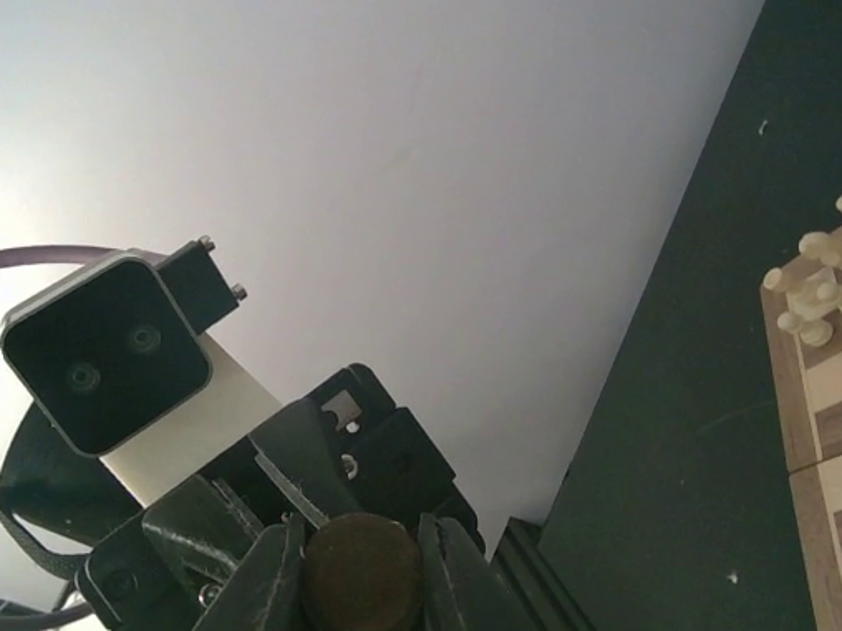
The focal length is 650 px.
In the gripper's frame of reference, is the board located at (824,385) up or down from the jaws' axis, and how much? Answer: Move the gripper 11.6 cm down.
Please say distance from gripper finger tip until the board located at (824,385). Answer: The gap is 38.3 cm.
